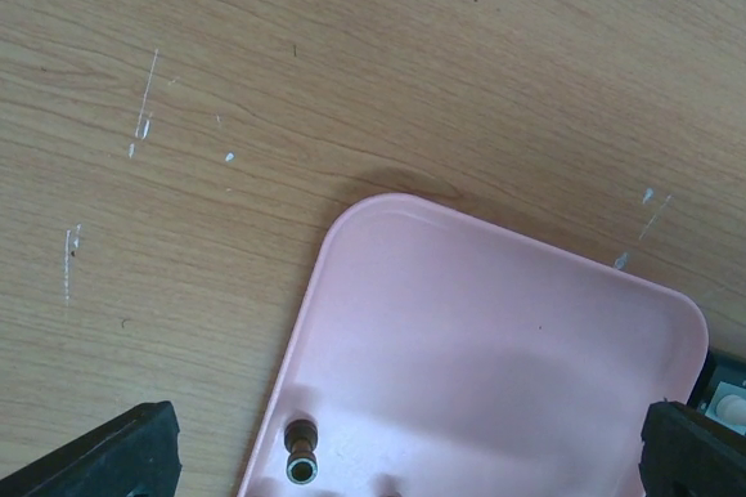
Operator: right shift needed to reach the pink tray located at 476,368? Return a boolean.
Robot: true
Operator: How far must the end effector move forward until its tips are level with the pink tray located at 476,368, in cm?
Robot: 14.2 cm
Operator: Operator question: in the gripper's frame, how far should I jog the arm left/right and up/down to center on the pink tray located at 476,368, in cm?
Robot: 3.5 cm right / 9.5 cm down
